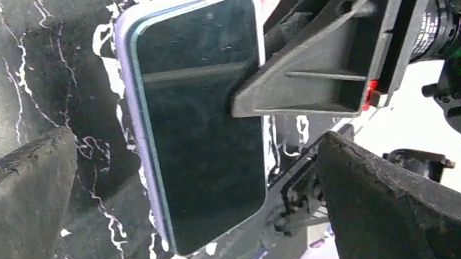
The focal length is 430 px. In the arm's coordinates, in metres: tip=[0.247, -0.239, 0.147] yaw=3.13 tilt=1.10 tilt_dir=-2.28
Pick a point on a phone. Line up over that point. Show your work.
Phone: at (190, 50)
Going straight down, the gripper lands at: (3, 97)
Offset right in the picture ~ 0.044 m
Offset up in the picture ~ 0.027 m
Picture right, in the arm's axes = (cos(yaw), sin(yaw)) = (cos(3.13), sin(3.13)) = (-1.000, 0.012)
Picture up, in the arm's axes = (-sin(yaw), cos(yaw)) = (-0.012, -1.000)
Move = offset right * picture right + offset up * picture up = 0.044 * (-1.000, 0.012) + 0.027 * (-0.012, -1.000) = (-0.044, -0.026) m
Goal = tip + move = (0.247, -0.239) + (-0.044, -0.026) = (0.203, -0.265) m
Distance to move = sqrt((-0.044)**2 + (-0.026)**2) = 0.051 m
Lined up to begin with (within 0.02 m)? 0.051 >= 0.02, so no
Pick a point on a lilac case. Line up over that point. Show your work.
Lilac case: at (149, 12)
Going straight down, the gripper lands at: (3, 97)
Offset right in the picture ~ 0.023 m
Offset up in the picture ~ 0.043 m
Picture right, in the arm's axes = (cos(yaw), sin(yaw)) = (cos(3.13), sin(3.13)) = (-1.000, 0.012)
Picture up, in the arm's axes = (-sin(yaw), cos(yaw)) = (-0.012, -1.000)
Move = offset right * picture right + offset up * picture up = 0.023 * (-1.000, 0.012) + 0.043 * (-0.012, -1.000) = (-0.024, -0.043) m
Goal = tip + move = (0.247, -0.239) + (-0.024, -0.043) = (0.223, -0.282) m
Distance to move = sqrt((-0.024)**2 + (-0.043)**2) = 0.049 m
Lined up to begin with (within 0.02 m)? 0.049 >= 0.02, so no
